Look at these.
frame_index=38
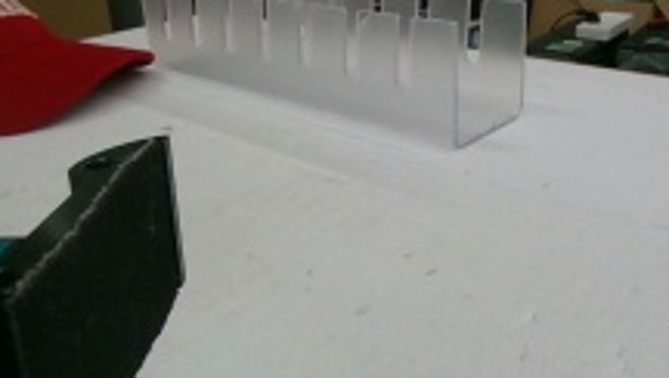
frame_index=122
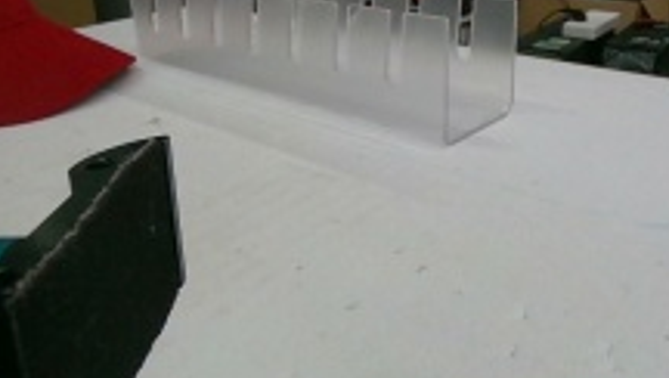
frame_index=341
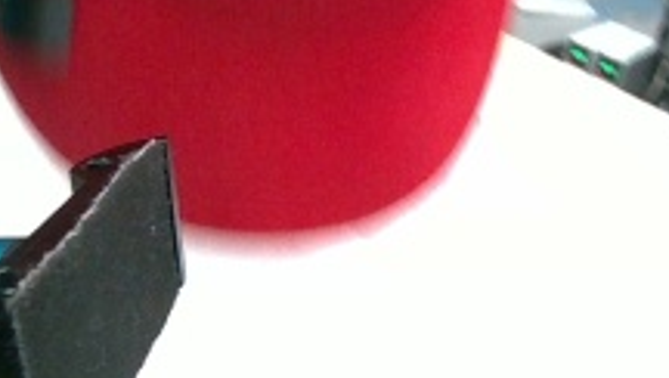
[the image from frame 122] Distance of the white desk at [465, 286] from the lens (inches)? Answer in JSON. {"answer_in": 9.2}
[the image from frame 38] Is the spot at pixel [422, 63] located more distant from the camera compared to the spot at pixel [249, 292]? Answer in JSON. {"answer": true}
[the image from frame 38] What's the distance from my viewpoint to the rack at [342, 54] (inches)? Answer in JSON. {"answer_in": 14.9}
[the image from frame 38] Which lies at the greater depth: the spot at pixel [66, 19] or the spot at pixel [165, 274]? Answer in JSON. {"answer": "spot at pixel [66, 19]"}
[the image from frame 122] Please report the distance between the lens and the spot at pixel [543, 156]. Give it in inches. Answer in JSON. {"answer_in": 12.8}
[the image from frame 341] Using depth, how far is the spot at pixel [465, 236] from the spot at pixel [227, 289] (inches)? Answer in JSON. {"answer_in": 5.1}
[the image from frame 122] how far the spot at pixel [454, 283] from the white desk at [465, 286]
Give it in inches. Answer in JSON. {"answer_in": 0.2}
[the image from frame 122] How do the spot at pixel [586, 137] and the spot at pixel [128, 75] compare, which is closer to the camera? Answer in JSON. {"answer": "spot at pixel [586, 137]"}
